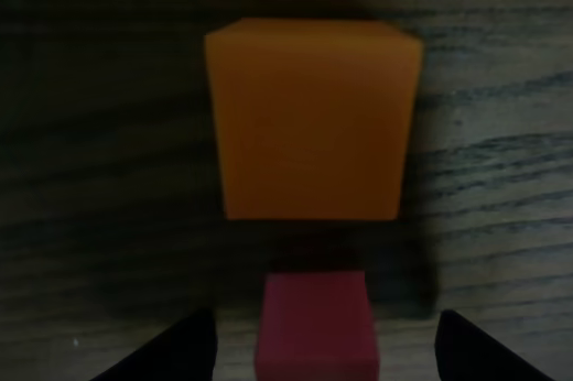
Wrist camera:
If paint floods the photo upward from the bottom, does the orange cube @ (313,77) stay clear of it longer than the much bigger red block @ (315,351)?
=> yes
Is the claim 'the orange cube @ (313,77) is nearer the camera than the much bigger red block @ (315,351)' true?
=> yes
Suppose a depth-based mist overlay is applied to the picture. Which of the much bigger red block @ (315,351) or the orange cube @ (313,77) would be hidden less by the mist?
=> the orange cube
